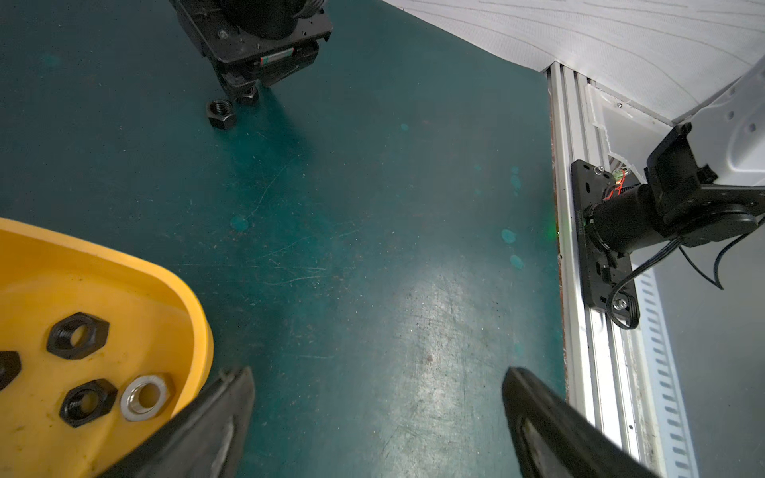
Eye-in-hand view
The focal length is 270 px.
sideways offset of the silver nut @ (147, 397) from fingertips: Left: 15 centimeters
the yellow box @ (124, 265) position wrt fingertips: Left: 14 centimeters, up: 1 centimeter and forward: 6 centimeters
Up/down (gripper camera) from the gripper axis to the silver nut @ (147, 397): Down
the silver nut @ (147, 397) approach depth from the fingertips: 5 centimeters
